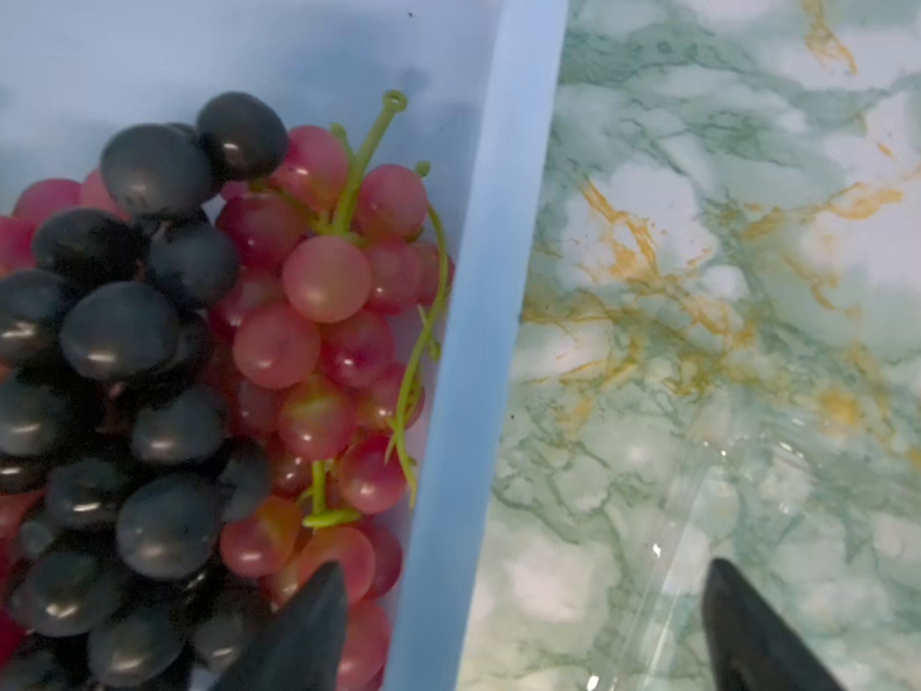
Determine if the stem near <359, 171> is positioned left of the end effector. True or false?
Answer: True.
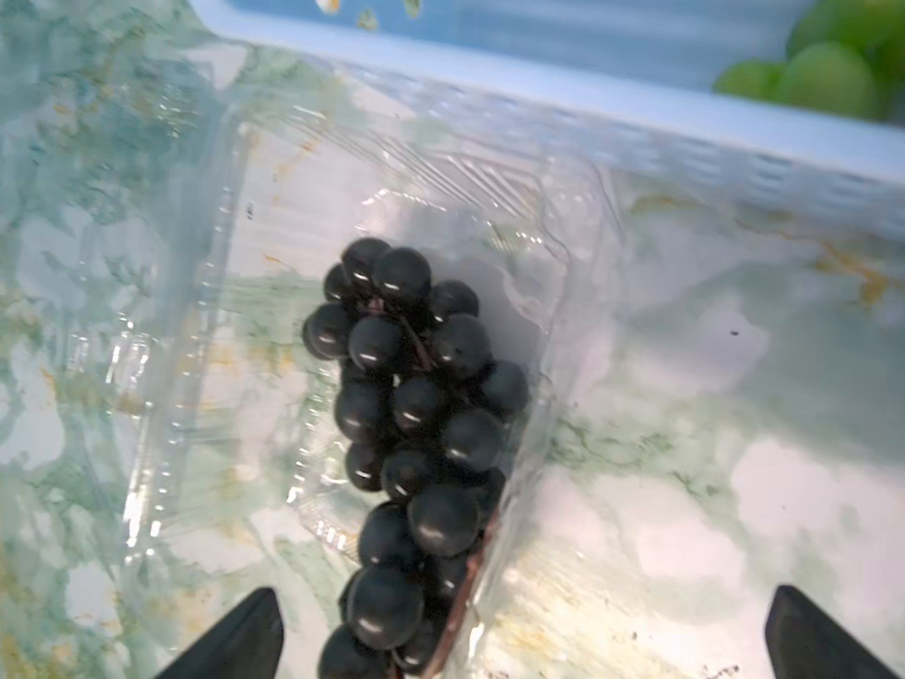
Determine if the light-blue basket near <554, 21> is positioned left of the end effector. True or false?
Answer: False.
